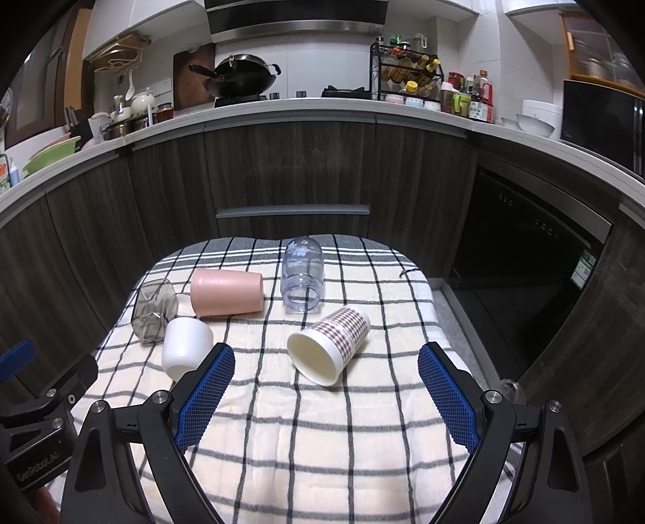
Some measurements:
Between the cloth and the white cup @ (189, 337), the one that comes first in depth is the cloth.
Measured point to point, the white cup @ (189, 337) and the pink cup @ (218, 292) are 9 centimetres apart.
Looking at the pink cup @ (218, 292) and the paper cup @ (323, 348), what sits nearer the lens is the paper cup.
